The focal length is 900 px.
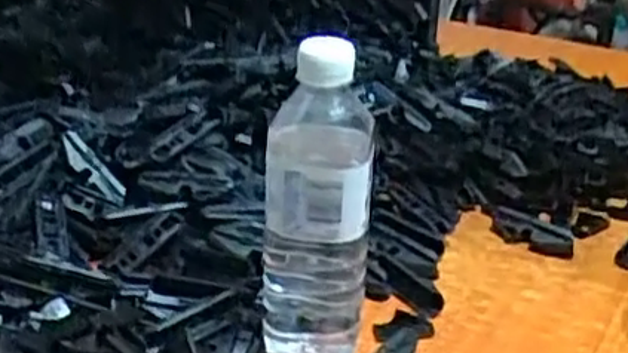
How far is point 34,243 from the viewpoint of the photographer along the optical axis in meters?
0.673

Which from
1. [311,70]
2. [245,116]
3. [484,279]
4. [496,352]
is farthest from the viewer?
[245,116]

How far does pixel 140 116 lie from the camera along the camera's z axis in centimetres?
78.3

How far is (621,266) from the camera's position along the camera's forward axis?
74.2 centimetres

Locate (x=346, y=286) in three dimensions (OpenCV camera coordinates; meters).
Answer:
(0.021, 0.070, 0.572)

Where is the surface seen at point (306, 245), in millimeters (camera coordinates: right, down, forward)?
(-5, 43, 559)

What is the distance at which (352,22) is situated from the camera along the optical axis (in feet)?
3.392

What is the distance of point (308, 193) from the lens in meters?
0.522

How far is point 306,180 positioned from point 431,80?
516 mm

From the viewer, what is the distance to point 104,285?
0.618 metres

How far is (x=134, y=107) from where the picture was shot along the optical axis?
801mm

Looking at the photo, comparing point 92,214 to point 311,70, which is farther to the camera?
point 92,214

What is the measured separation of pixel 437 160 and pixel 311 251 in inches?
11.12

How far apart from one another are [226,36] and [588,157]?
0.443 meters

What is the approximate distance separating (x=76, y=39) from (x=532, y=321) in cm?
64.1

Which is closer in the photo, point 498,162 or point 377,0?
point 498,162

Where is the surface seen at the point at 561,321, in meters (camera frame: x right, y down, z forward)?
(0.179, 0.104, 0.649)

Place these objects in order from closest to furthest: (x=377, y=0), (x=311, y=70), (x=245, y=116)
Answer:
(x=311, y=70) → (x=245, y=116) → (x=377, y=0)

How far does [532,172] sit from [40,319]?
0.462 metres

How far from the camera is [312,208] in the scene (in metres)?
0.527

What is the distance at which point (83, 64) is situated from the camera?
1.029 meters

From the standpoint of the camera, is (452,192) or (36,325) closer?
(36,325)

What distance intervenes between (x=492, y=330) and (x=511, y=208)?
16.7 centimetres
